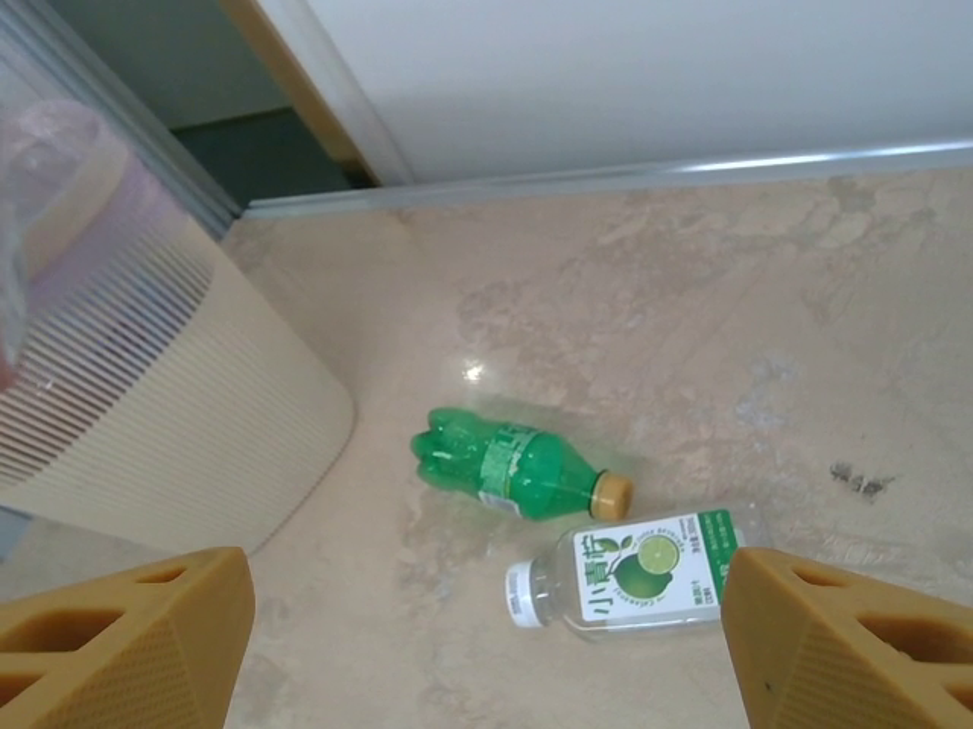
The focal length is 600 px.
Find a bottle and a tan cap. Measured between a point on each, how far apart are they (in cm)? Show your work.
Bottle: at (522, 470), depth ≈ 39.0 cm
Tan cap: at (613, 489), depth ≈ 37.3 cm
Offset across the image ≈ 5.6 cm
Depth offset = 39.0 − 37.3 = 1.7 cm
Distance = √(offset across the image² + depth offset²) = √(5.6² + 1.7²) = 5.9 cm
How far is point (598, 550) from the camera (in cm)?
35.9
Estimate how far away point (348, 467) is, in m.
0.529
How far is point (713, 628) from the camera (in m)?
0.348
